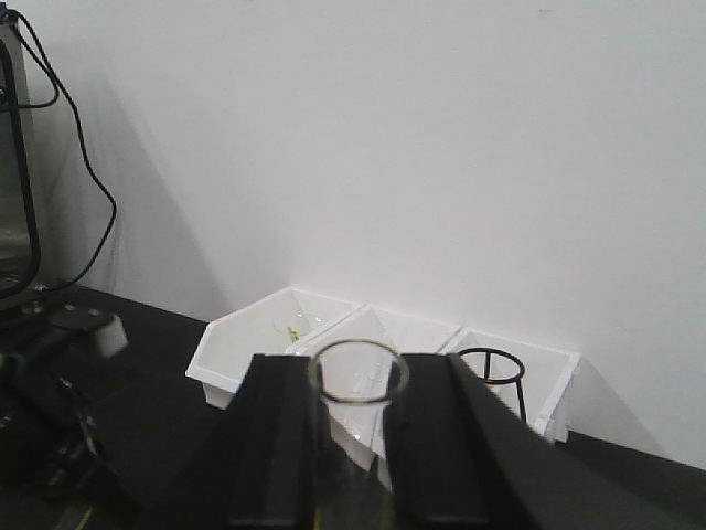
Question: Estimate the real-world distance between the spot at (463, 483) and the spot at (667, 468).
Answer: 0.730 metres.

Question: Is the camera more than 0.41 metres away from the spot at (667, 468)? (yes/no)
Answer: Yes.

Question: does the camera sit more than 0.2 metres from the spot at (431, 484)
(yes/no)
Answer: No.

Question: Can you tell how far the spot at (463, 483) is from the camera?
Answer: 0.082 metres.

